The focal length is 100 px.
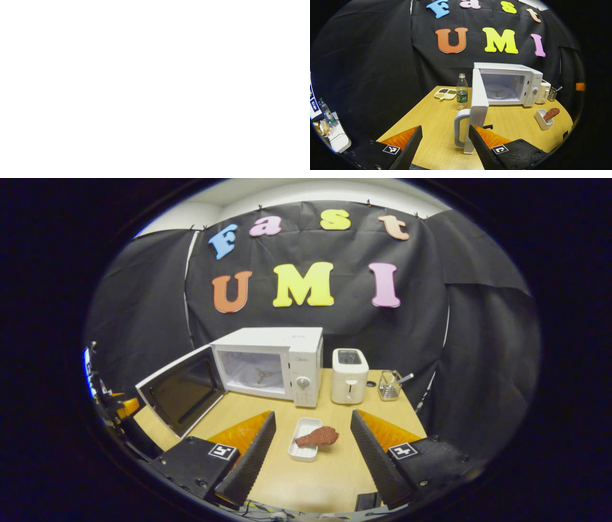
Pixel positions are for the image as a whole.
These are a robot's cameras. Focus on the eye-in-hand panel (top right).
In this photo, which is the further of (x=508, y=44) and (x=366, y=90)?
(x=508, y=44)

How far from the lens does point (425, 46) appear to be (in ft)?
2.508

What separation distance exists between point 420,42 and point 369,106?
777 millimetres

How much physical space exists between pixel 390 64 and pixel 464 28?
0.738 metres

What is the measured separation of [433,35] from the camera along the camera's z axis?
748 mm

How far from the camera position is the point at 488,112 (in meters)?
0.459

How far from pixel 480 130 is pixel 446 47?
2.705 feet

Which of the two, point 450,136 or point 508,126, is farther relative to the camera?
point 508,126

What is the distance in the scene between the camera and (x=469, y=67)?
2.745 feet

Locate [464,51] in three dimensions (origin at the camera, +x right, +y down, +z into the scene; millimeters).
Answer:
(35, -337, 800)

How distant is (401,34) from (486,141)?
0.935 m

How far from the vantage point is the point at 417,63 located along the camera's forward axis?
0.806 m

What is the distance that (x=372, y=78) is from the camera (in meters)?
0.471

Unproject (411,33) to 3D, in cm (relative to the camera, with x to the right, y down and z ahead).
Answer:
(-44.3, -57.2, 69.0)

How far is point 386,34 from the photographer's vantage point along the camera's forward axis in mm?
476

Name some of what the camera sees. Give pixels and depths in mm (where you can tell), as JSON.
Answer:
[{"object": "white microwave oven", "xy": [511, 83], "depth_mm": 608}, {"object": "clear water bottle", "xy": [462, 92]}, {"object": "small white tray", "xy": [542, 120]}]

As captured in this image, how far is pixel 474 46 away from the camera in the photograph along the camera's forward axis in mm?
783

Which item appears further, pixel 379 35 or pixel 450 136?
pixel 379 35
